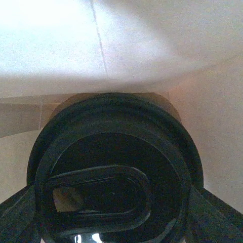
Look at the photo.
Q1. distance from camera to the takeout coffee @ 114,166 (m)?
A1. about 0.082 metres

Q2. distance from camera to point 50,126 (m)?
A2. about 0.086 metres

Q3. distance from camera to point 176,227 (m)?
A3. about 0.088 metres

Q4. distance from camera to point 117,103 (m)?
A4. about 0.086 metres

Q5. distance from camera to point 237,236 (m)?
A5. about 0.054 metres

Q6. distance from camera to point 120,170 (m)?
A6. about 0.081 metres

